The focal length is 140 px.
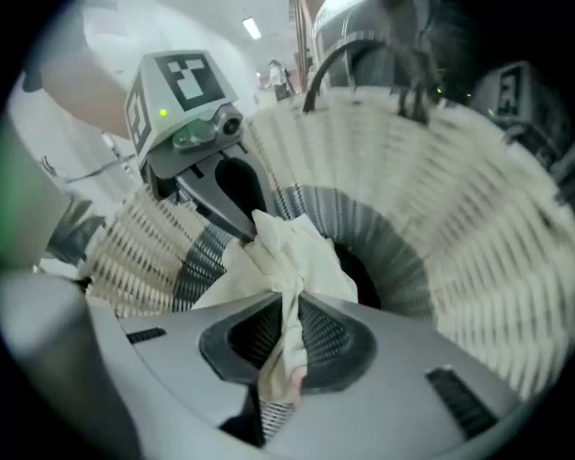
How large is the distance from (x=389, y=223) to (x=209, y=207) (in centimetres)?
20.5

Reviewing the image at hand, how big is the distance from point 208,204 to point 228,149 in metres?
0.060

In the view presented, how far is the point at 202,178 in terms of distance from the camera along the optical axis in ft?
0.315

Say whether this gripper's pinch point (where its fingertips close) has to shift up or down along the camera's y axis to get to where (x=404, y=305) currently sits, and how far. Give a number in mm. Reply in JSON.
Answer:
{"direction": "down", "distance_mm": 60}

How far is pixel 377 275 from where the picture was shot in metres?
0.225

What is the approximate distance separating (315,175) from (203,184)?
16.6cm

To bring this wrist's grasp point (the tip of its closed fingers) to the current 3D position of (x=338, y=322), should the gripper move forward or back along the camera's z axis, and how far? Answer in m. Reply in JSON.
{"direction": "back", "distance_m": 0.041}

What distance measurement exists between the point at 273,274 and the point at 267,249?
2.5 cm

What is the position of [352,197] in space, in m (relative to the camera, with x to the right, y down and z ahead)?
(0.093, -0.046, 0.193)

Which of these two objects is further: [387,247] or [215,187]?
[387,247]

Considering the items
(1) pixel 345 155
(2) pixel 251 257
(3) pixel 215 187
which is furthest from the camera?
(1) pixel 345 155

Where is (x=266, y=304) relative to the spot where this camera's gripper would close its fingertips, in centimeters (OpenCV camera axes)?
(-1.0, -0.1, -2.3)

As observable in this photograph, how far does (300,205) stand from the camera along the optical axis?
0.893 ft

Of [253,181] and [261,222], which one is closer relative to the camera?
[261,222]

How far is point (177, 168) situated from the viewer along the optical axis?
0.076 m

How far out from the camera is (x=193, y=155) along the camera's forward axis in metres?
0.084

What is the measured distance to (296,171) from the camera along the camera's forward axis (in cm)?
22.0

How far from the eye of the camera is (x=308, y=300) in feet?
0.316

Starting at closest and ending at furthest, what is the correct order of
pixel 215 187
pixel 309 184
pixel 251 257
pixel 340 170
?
1. pixel 215 187
2. pixel 251 257
3. pixel 340 170
4. pixel 309 184

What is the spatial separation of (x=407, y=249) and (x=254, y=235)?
18.4 centimetres

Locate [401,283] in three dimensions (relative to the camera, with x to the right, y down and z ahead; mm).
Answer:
(161, 82, 159)

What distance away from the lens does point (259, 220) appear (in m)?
0.124

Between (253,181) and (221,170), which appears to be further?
(253,181)

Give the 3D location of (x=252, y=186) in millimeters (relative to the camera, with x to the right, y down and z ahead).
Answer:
(-45, -47, 148)

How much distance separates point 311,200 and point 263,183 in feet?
0.422

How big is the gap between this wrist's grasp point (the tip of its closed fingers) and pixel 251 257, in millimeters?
45

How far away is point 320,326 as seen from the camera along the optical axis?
81 millimetres
